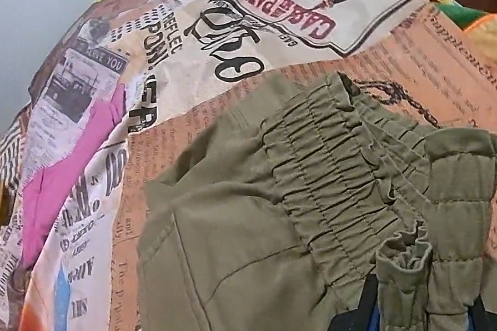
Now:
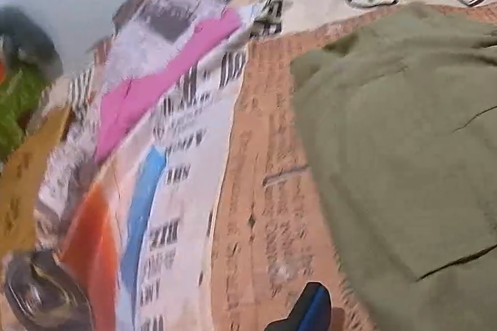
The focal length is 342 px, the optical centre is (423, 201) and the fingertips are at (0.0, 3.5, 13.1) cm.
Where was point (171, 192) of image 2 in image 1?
[77, 326]
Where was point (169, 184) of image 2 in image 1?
[74, 317]
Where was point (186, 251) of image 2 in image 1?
out of view
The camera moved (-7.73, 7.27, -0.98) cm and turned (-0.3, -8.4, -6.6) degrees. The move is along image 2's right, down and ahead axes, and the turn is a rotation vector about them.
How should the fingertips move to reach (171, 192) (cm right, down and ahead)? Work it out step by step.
In image 1: (77, 326)
Lens distortion: too large to triangulate
Depth by eye ≈ 19.0 cm
Right of the camera ≈ -17.5 cm
Down from the camera ≈ -0.6 cm
From the fingertips = (right, down, depth) − fingertips = (-17.5, -0.6, 19.0) − (0.0, 3.5, 13.1) = (-17.5, -4.1, 5.9) cm
Would closing now pinch that exact spot? no
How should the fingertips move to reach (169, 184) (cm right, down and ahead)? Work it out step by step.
In image 1: (74, 317)
Lens distortion: too large to triangulate
Depth by eye ≈ 19.6 cm
Right of the camera ≈ -18.4 cm
Down from the camera ≈ -1.2 cm
From the fingertips = (right, down, depth) − fingertips = (-18.4, -1.2, 19.6) − (0.0, 3.5, 13.1) = (-18.4, -4.7, 6.5) cm
Would closing now pinch that exact spot? no
